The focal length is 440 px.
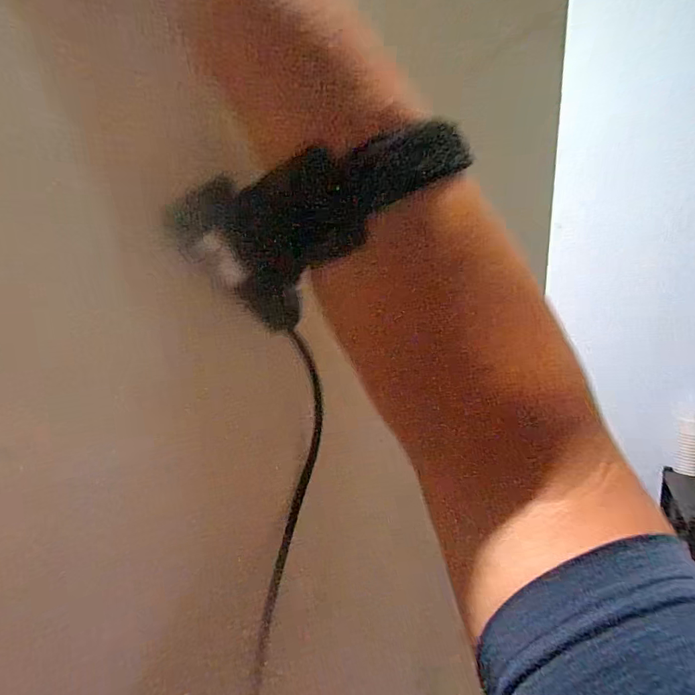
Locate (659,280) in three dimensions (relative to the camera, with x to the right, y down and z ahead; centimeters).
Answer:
(93.7, -19.9, 131.0)

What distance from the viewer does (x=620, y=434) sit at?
1.315 metres

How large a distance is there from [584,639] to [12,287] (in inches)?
11.38

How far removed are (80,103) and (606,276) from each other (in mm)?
1645

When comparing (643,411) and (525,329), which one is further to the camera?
(643,411)

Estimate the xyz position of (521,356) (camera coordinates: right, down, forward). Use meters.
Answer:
(0.068, 0.004, 0.172)

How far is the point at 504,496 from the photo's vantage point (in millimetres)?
167

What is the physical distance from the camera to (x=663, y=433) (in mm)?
1172

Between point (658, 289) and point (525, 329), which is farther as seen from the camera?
point (658, 289)

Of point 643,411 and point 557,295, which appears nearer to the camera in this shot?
point 643,411

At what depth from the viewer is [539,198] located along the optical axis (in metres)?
0.483

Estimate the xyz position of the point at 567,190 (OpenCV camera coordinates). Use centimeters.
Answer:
(84.0, -59.6, 168.9)

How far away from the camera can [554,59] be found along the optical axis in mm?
472

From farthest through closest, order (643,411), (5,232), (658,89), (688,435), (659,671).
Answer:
1. (643,411)
2. (688,435)
3. (658,89)
4. (5,232)
5. (659,671)

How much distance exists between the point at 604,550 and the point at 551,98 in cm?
48.1

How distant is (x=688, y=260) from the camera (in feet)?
3.967

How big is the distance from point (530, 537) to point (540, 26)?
0.533 meters

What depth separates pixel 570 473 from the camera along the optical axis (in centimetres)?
15.7

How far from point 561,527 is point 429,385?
0.072 metres

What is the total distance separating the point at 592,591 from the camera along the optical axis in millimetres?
149

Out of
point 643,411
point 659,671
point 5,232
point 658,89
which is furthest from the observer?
point 643,411

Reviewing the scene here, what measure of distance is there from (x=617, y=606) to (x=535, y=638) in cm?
3.0

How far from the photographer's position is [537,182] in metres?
0.485
